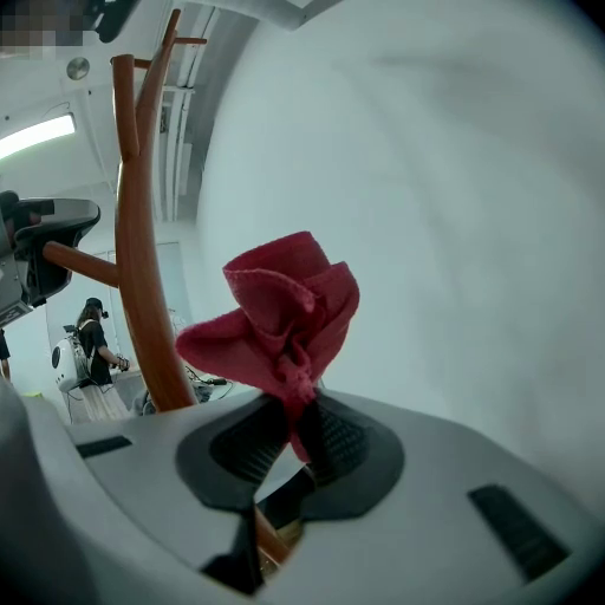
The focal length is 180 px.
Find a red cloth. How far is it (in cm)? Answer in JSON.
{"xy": [275, 345], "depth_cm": 9.6}
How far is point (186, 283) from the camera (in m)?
2.475
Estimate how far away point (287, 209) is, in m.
0.549
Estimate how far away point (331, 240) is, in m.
0.431
